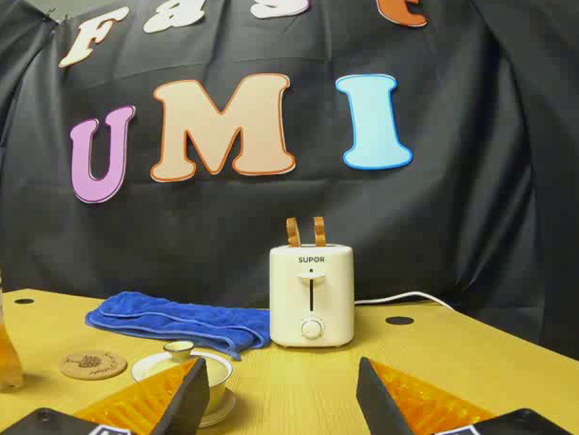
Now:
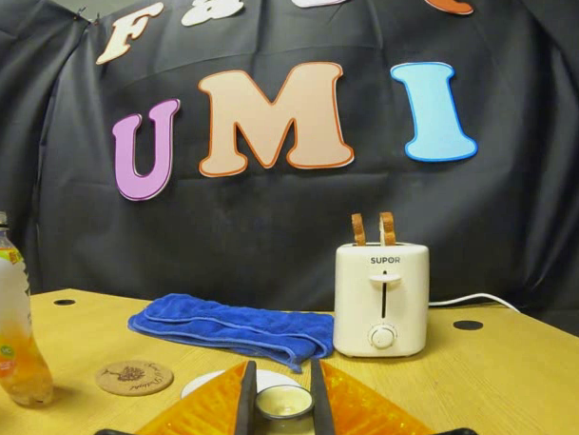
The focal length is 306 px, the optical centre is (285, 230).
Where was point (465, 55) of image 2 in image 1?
[411, 67]
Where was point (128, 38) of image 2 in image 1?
[92, 42]
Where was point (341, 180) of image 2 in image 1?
[283, 186]
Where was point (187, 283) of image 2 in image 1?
[138, 281]
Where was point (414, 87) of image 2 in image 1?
[357, 98]
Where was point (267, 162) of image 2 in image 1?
[214, 168]
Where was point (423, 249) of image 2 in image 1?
[347, 250]
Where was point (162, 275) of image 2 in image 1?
[114, 274]
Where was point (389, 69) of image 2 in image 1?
[334, 81]
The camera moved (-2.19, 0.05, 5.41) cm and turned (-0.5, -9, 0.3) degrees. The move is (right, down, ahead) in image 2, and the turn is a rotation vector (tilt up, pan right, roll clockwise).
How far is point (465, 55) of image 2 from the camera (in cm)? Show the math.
In image 1: (411, 67)
Lens distortion: too large to triangulate
Estimated depth ≈ 61.7 cm
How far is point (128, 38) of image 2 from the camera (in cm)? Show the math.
In image 1: (92, 42)
Lens distortion: too large to triangulate
Estimated depth ≈ 89.8 cm
